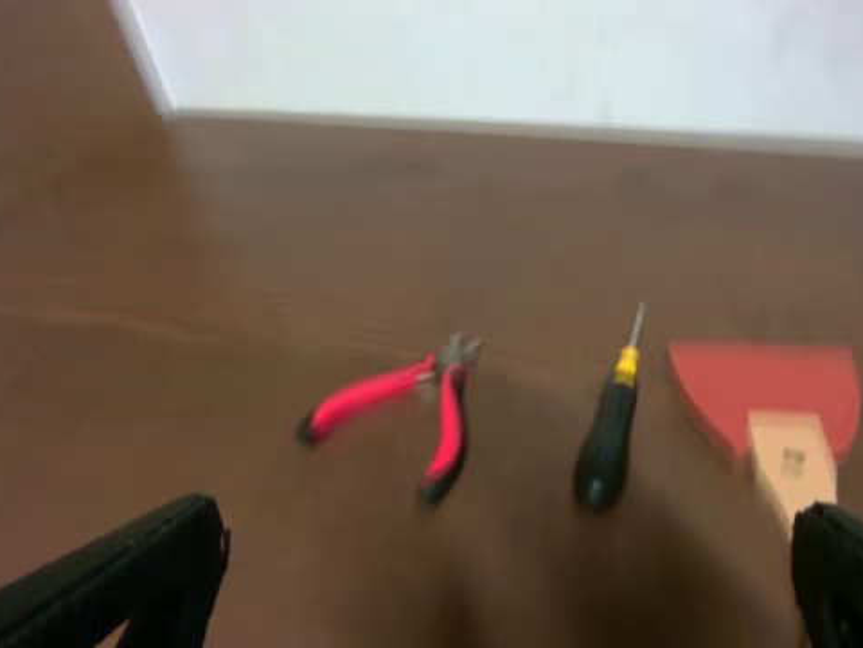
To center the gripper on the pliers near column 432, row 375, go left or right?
left

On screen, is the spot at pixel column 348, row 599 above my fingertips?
no

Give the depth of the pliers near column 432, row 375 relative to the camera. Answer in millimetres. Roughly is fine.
330

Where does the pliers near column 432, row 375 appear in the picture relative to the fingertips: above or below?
above

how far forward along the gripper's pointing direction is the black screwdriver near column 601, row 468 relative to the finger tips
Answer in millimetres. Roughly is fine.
139

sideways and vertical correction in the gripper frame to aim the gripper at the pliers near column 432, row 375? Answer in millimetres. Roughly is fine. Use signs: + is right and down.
-44, 98

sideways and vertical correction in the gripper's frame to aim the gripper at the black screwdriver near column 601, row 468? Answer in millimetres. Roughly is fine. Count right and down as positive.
41, 103

